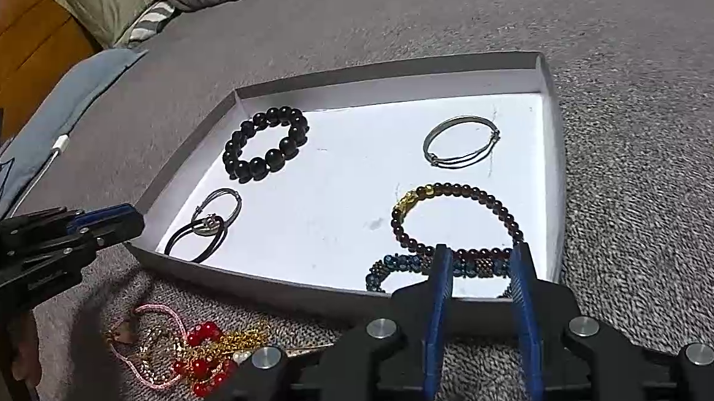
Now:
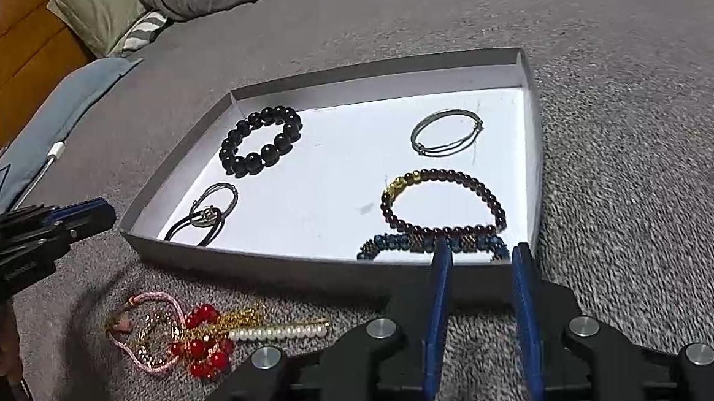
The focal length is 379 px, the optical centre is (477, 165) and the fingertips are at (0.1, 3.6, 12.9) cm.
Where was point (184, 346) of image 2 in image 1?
[187, 365]
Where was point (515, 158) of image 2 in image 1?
[534, 173]
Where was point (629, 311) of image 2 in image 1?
[650, 344]
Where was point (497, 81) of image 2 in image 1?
[514, 85]
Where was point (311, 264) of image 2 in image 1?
[318, 289]
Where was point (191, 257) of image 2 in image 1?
[193, 271]
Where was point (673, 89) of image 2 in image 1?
[697, 99]
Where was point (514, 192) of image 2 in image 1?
[533, 210]
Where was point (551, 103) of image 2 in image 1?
[571, 112]
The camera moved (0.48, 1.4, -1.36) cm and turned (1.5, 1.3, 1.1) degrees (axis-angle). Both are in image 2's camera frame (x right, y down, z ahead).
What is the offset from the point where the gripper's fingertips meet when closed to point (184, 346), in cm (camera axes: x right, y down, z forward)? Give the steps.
In image 1: (187, 365)
Lens distortion: too large to triangulate
Depth by eye ≈ 14.1 cm
Right of the camera ≈ -16.0 cm
Down from the camera ≈ 9.9 cm
From the fingertips = (right, down, depth) - fingertips = (-16.0, 9.9, 14.1) - (0.1, 3.6, 12.9) = (-16.1, 6.3, 1.2) cm
Is that point where the fingertips would close? no
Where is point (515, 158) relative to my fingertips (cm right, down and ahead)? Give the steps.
In image 1: (534, 173)
Lens distortion: small
With the camera's turn undone = (534, 173) rotated by (-1.5, -1.3, -1.1) degrees = (526, 182)
Shift in y = 182 - 158 = 24 px
Pixels from centre = 182 - 165 = 17 px
Depth = (focal length × move down - pixels from centre × move ahead) / shift = (379 × 1.4 - 17 × (-1.36)) / 24 = (530.6 - (-23.12)) / 24 = 553.72 / 24 = 23.1 cm
Right of the camera = (x - centre x) × depth / focal length = (515 - 477) × 23.1 / 379 = 2.3 cm
Down from the camera = (y - centre y) × depth / focal length = (158 - 165) × 23.1 / 379 = -0.4 cm
From the fingertips = (right, down, depth) - fingertips = (2.3, -0.4, 23.1) - (0.1, 3.6, 12.9) = (2.2, -4.0, 10.2) cm
Is that point where the fingertips would close? no
